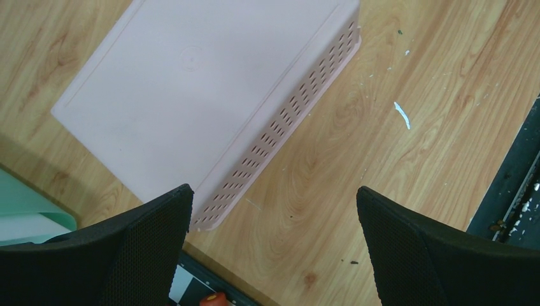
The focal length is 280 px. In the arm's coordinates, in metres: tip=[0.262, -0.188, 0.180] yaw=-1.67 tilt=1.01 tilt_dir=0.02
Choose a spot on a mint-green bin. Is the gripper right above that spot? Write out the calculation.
Mint-green bin: pixel (34, 221)
Spot straight below the gripper: (302, 191)
Offset right in the image ≈ -0.262 m
Offset up in the image ≈ -0.035 m
Image right, in the arm's axes = (cos(yaw), sin(yaw)) = (cos(-1.67), sin(-1.67)) = (-0.099, -0.995)
Image up, in the arm's axes = (-sin(yaw), cos(yaw)) = (0.995, -0.099)
Move = offset right × image right + offset up × image up = -0.262 × (-0.099, -0.995) + (-0.035) × (0.995, -0.099) = (-0.009, 0.264) m
New position = tip + move = (0.262, -0.188) + (-0.009, 0.264) = (0.253, 0.076) m
Length of the move = √((-0.009)² + 0.264²) = 0.264 m
Lined up (within 0.02 m)? 0.264 ≥ 0.02, so no
